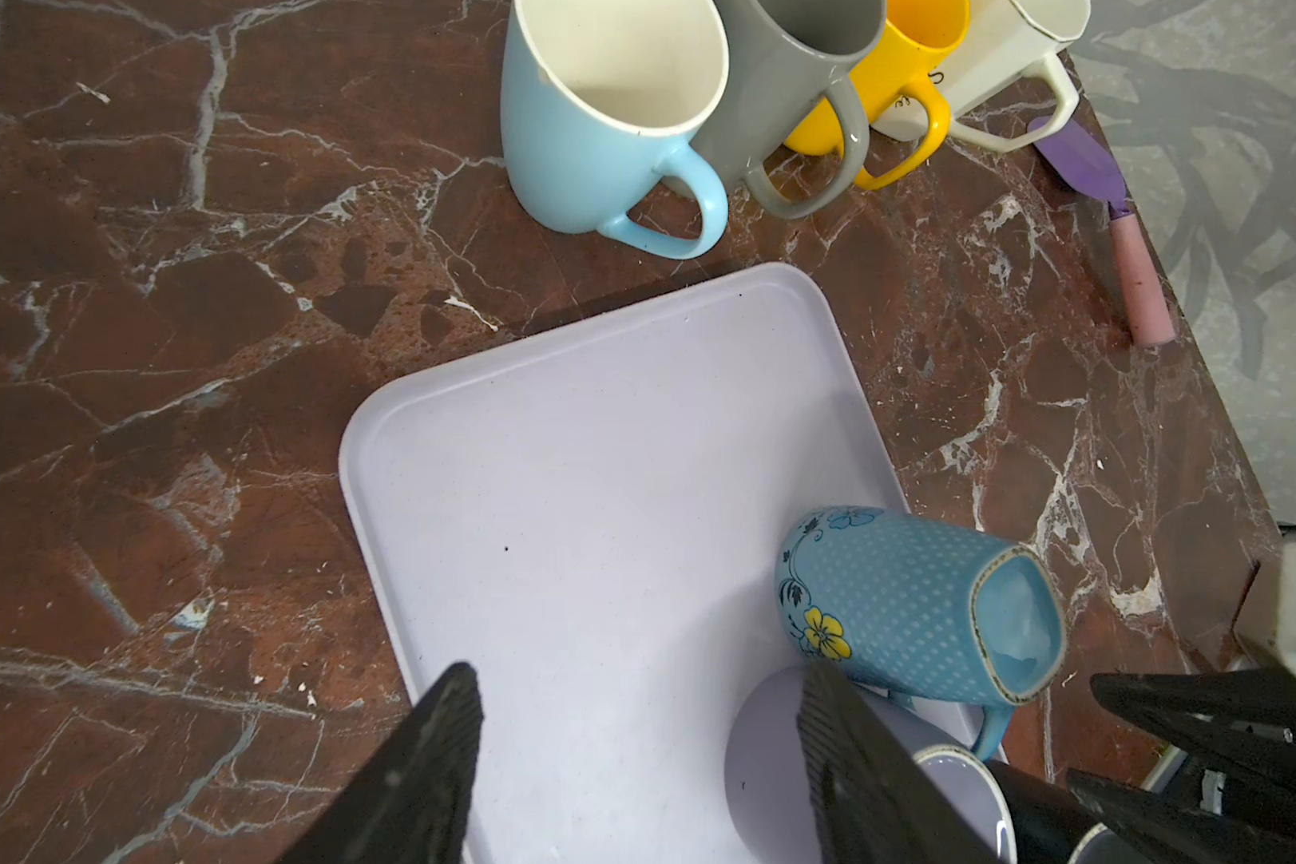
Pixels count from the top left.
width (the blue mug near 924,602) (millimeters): 79
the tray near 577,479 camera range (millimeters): 262
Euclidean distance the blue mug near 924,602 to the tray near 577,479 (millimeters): 156
